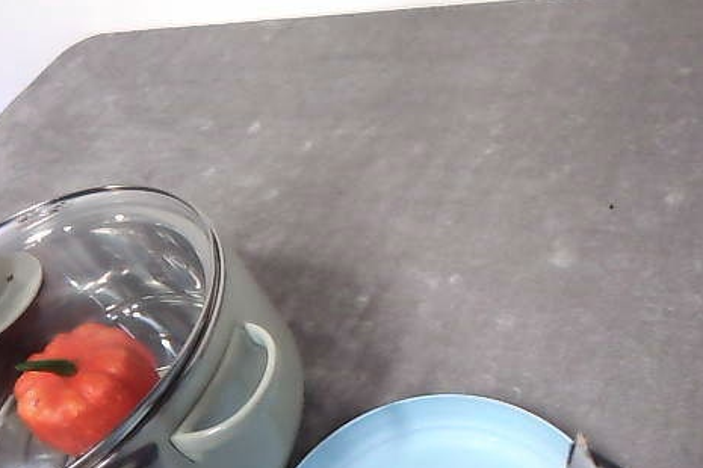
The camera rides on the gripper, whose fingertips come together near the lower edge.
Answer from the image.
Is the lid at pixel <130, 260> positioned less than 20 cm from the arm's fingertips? No
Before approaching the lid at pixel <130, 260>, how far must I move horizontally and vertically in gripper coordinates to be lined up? Left by 15.9 cm, down by 5.1 cm
